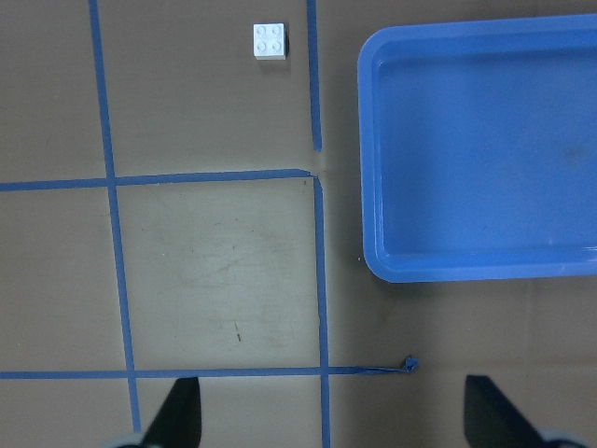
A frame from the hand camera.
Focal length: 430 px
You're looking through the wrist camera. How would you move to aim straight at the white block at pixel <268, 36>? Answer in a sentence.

That's 5.0 centimeters to the left and 22.4 centimeters up.

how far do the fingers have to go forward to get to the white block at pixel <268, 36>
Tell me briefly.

Still 33.1 centimeters.

